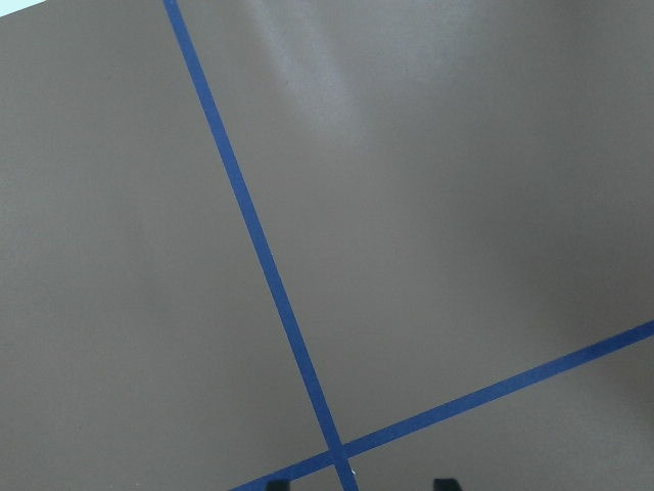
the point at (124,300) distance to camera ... 34.9 centimeters
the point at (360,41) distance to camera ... 37.1 centimeters
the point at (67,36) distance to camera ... 37.1 centimeters
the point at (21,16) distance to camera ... 37.3 centimeters
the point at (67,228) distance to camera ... 35.5 centimeters
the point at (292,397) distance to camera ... 34.1 centimeters
